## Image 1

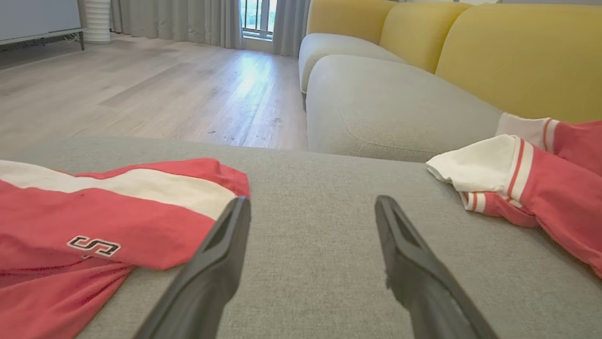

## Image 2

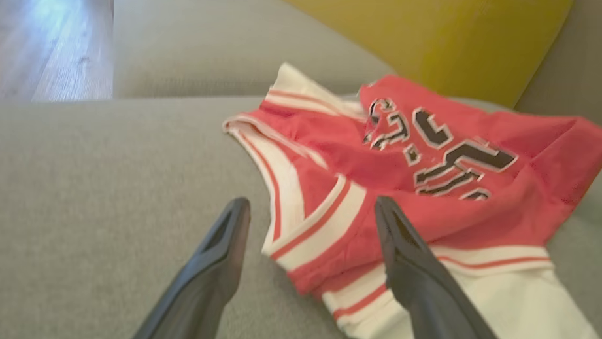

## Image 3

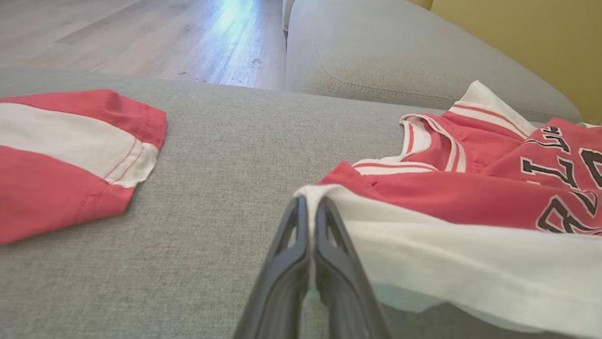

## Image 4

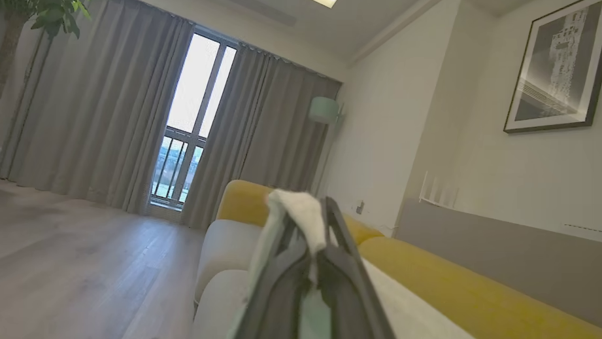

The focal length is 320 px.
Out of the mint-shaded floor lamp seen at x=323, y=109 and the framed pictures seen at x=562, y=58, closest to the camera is the framed pictures.
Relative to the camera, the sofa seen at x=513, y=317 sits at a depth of 0.73 metres.
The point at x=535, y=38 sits 1.58 metres from the camera.
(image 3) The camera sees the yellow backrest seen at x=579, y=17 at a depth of 0.69 metres.
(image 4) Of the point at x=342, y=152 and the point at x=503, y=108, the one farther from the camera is the point at x=342, y=152.
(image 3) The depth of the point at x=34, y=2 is 1.78 metres.
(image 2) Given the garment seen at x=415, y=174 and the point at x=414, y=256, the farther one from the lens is the garment seen at x=415, y=174.
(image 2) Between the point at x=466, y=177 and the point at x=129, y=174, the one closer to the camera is the point at x=129, y=174.
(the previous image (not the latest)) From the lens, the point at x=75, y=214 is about 0.16 metres away.
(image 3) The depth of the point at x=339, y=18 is 0.81 metres.
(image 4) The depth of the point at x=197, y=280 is 1.59 metres.
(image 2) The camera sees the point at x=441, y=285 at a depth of 0.07 metres.
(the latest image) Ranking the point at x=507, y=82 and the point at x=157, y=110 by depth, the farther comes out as the point at x=157, y=110.
